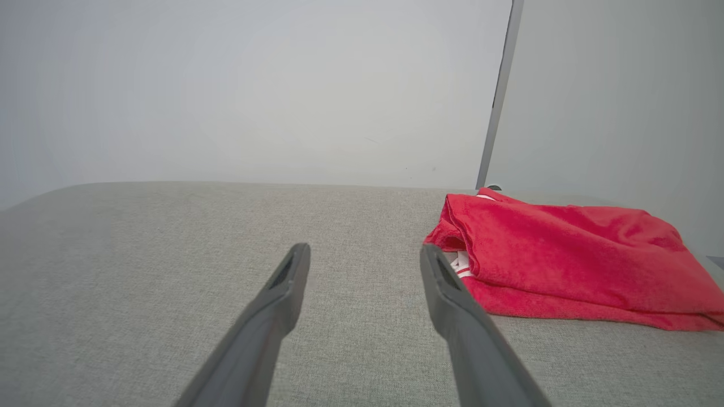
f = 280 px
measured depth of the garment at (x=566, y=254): 9 inches
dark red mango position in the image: not in view
